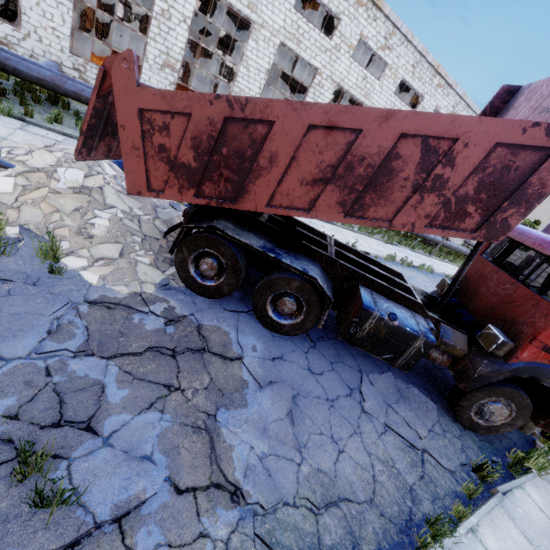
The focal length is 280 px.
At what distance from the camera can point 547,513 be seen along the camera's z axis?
4582mm

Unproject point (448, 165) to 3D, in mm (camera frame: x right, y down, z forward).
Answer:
(2200, -1392, 3494)

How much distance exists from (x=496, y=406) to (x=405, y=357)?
6.86 feet

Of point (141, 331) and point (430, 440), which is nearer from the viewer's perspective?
point (141, 331)

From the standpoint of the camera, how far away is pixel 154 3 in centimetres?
1259

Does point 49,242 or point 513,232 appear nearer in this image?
point 49,242

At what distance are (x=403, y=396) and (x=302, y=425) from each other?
8.87ft

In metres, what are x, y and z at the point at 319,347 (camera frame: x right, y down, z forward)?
(0.90, 1.47, 5.58)

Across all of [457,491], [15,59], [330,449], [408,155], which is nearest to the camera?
[408,155]

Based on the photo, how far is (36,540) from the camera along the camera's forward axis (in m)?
2.03

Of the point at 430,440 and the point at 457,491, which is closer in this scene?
the point at 457,491

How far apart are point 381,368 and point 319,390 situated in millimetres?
2092

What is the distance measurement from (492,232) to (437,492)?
378 centimetres

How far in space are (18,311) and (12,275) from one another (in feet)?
2.40

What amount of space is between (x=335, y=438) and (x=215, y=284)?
123 inches

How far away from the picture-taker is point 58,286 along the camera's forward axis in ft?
13.2

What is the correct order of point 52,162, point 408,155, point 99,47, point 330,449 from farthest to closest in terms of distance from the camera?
1. point 99,47
2. point 52,162
3. point 330,449
4. point 408,155

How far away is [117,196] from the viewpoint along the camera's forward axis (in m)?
5.59

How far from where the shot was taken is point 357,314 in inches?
178

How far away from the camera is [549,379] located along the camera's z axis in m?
4.52

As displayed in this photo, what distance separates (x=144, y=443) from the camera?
2.88 metres

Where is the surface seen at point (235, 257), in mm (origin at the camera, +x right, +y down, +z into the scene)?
(-686, -303, 4723)

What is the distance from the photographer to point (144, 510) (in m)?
2.45
